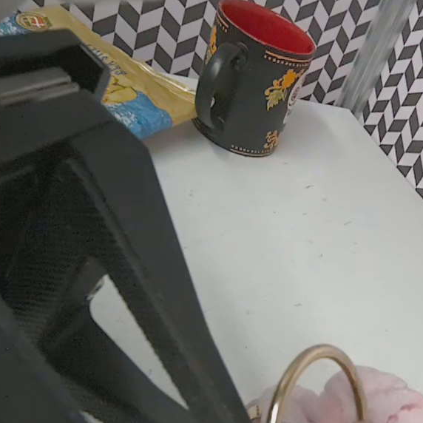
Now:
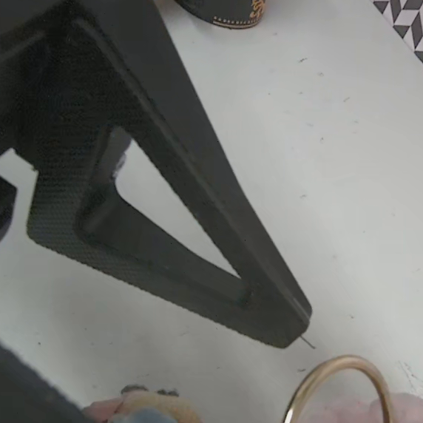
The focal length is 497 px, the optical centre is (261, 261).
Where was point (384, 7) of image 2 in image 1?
[389, 149]
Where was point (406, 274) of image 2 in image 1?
hidden
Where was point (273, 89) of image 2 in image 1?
[280, 209]
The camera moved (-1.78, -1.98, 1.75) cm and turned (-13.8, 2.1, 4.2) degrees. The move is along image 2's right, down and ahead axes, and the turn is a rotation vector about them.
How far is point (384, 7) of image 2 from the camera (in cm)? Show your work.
In image 1: (389, 149)
Lens distortion: small, but non-square pixels can throw off triangulation
Estimated depth ≈ 64.1 cm
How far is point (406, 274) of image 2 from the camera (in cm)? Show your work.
In image 1: hidden, so can't triangulate
Estimated depth ≈ 39.8 cm
